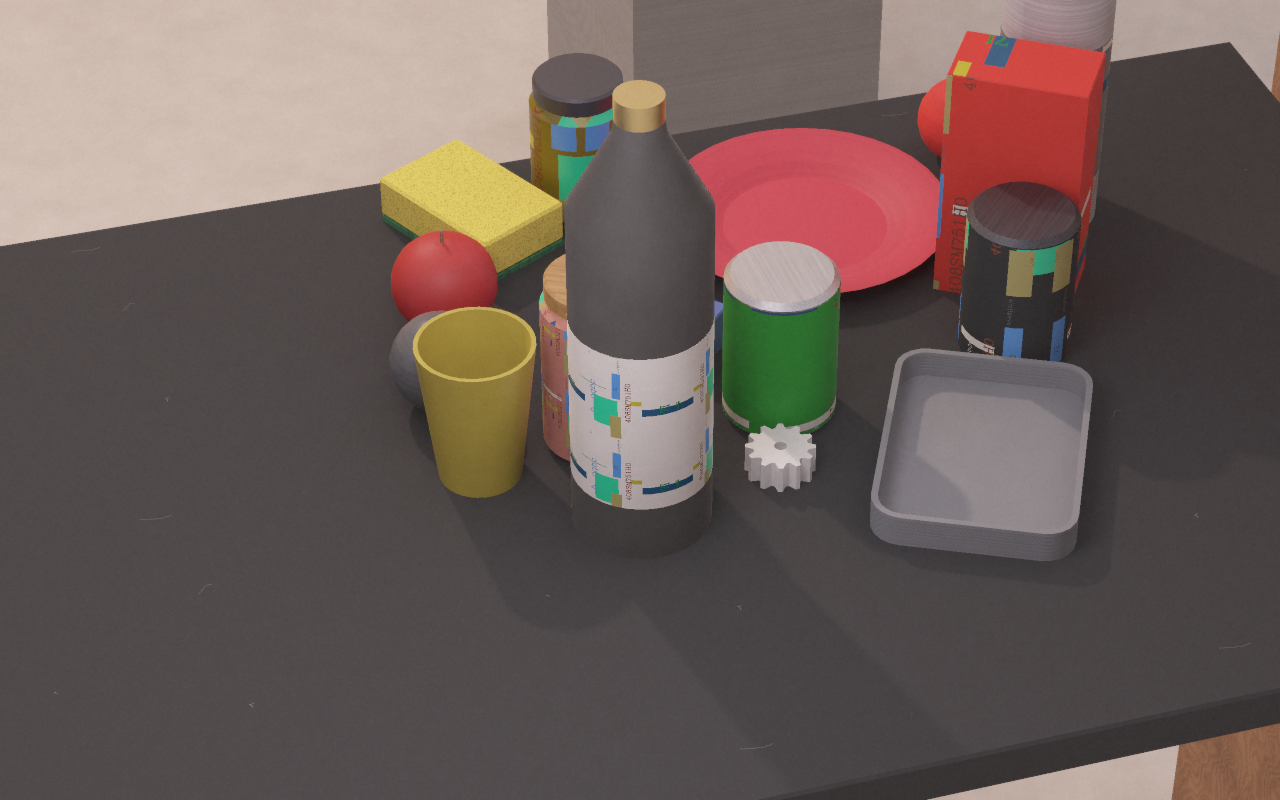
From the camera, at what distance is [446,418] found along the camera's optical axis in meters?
1.948

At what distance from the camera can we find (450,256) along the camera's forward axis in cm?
208.6

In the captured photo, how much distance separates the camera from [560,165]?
7.173 feet

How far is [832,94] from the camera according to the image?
3560 mm

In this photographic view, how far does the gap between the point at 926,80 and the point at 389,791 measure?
2290mm

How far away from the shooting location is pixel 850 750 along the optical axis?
181.4 centimetres

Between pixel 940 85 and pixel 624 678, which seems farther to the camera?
pixel 940 85

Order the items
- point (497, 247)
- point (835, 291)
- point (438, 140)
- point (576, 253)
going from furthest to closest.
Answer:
point (438, 140) > point (497, 247) > point (835, 291) > point (576, 253)

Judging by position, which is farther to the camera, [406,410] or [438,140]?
[438,140]

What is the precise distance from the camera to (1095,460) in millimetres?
2017

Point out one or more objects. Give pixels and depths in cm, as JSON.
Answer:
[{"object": "cup", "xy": [477, 396], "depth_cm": 192.8}, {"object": "box", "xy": [1015, 132], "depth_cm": 206.3}]

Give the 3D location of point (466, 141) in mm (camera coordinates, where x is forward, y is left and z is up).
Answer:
(3837, 211, 314)

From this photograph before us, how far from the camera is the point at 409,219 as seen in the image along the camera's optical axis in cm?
220.0

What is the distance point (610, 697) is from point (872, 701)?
0.153 meters

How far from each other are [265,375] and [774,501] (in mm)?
357

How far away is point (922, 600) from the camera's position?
1.914 m

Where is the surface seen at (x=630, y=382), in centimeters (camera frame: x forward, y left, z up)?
(186.0, 0.6, 1.0)

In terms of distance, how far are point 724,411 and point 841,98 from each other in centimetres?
156.6
